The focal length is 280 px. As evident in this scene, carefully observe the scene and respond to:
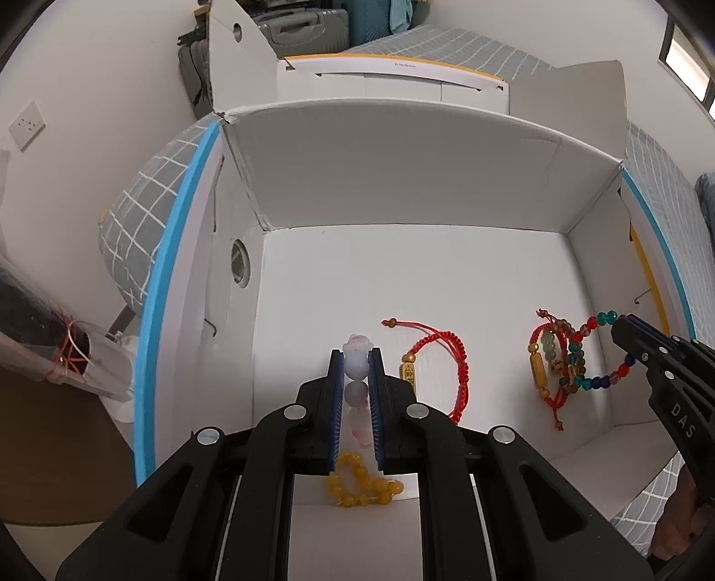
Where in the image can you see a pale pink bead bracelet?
[356,366]

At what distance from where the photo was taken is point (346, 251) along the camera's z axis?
229 millimetres

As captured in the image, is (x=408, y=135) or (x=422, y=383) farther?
(x=422, y=383)

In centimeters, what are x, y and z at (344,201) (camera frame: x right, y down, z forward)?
(-1.0, -7.0, 21.2)

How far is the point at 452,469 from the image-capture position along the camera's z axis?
4.8cm

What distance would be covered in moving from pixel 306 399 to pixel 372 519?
0.466 ft

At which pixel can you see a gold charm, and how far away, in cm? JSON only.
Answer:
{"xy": [408, 372], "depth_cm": 18.7}

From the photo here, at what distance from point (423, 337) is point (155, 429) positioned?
0.583 feet

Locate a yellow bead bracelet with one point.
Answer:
(361,488)

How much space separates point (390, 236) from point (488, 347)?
0.406ft

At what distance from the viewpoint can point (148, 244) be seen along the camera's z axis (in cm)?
23.4

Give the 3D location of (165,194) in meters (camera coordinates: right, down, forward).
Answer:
(-0.222, -0.112, 0.255)

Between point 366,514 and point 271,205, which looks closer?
point 366,514

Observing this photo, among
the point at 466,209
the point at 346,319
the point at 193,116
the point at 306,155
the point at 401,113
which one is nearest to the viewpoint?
the point at 401,113

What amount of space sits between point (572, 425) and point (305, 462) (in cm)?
24.2

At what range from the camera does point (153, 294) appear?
83 mm

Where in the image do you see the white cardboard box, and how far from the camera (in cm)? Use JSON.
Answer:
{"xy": [402, 145], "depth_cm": 16.6}

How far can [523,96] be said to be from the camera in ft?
0.91

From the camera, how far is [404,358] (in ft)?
0.63

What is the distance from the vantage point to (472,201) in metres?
0.22

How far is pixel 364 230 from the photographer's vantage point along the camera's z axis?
9.37 inches
